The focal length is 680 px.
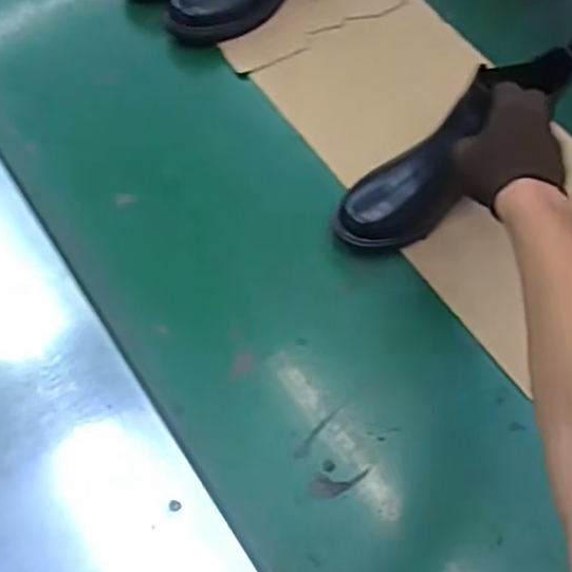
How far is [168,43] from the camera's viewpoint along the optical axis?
878mm

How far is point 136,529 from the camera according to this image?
598 millimetres

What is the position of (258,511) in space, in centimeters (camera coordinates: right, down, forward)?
(-2.5, 20.8, 61.7)

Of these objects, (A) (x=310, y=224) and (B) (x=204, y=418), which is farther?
(A) (x=310, y=224)

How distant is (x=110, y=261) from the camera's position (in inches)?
28.59

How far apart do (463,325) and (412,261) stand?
86 millimetres

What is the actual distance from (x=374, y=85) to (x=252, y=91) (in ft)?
0.48

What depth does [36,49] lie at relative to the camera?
0.87 metres

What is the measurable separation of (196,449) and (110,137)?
0.40m

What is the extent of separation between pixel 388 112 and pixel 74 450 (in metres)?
0.50

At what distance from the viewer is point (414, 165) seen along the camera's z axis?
670 mm

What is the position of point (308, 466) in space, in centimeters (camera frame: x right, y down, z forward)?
(2.1, 17.4, 64.7)

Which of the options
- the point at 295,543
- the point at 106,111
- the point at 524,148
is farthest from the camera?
the point at 106,111

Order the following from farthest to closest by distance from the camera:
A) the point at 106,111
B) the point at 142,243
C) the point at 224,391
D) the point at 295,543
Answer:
the point at 106,111, the point at 142,243, the point at 224,391, the point at 295,543

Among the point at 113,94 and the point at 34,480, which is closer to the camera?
the point at 34,480

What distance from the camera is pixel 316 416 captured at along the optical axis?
0.67 metres

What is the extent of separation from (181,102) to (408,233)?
1.093 feet

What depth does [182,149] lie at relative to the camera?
81.1 cm

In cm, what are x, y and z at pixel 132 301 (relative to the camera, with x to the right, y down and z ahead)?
(-16.0, 1.7, 70.4)

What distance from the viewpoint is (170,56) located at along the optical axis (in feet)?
2.85

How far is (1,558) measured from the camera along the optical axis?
586 millimetres

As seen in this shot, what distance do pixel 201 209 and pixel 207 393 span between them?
0.22 metres

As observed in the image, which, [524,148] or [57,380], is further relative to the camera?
[57,380]
